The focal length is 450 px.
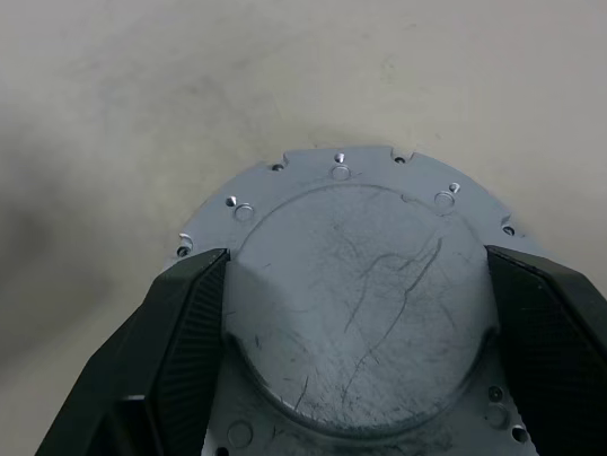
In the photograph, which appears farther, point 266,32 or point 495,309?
point 266,32

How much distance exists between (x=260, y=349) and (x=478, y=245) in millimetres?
52

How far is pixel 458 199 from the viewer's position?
0.350 feet

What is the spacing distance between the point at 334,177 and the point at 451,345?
0.047 meters

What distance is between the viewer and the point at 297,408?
82mm

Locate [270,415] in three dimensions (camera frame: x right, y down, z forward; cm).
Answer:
(-0.6, 3.5, 8.4)

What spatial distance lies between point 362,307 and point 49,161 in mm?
127

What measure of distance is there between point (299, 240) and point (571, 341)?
0.178ft

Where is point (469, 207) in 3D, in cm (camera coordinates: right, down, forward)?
(4.0, -0.5, 10.6)

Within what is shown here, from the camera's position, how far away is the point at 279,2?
7.21 inches

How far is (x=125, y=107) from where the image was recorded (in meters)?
0.164

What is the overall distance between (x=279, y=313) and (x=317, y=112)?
9.1 cm

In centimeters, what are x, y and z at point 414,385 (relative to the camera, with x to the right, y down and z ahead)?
(2.1, 2.9, 8.3)

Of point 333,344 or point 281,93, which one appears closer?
point 333,344

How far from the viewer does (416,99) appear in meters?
0.159

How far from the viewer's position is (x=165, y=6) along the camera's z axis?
0.609ft

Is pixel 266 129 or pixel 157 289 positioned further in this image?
pixel 266 129

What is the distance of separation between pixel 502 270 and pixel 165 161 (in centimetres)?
11.4

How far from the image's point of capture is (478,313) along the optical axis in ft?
0.296

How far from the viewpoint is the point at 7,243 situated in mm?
142

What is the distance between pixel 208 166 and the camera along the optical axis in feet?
0.501
